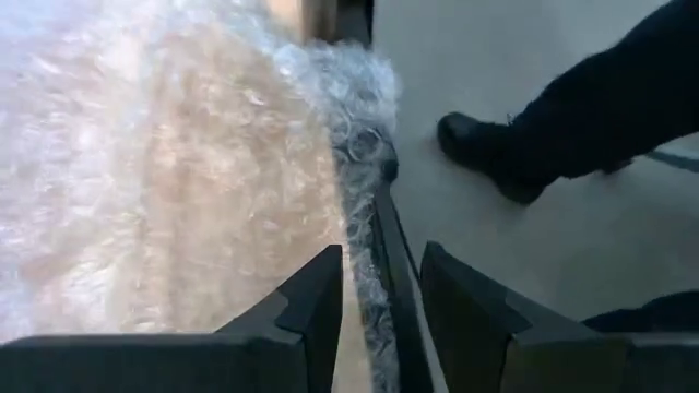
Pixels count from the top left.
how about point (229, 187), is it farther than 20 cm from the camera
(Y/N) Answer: N
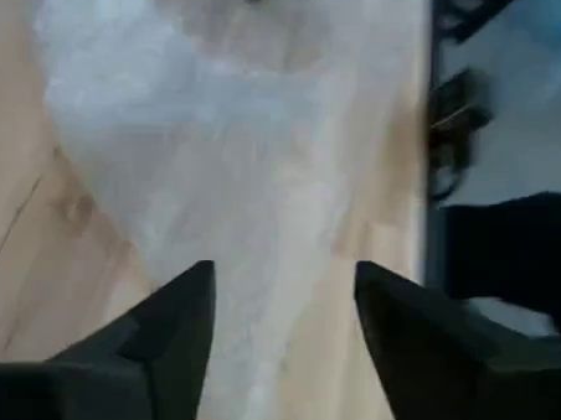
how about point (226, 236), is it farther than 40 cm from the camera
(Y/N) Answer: N
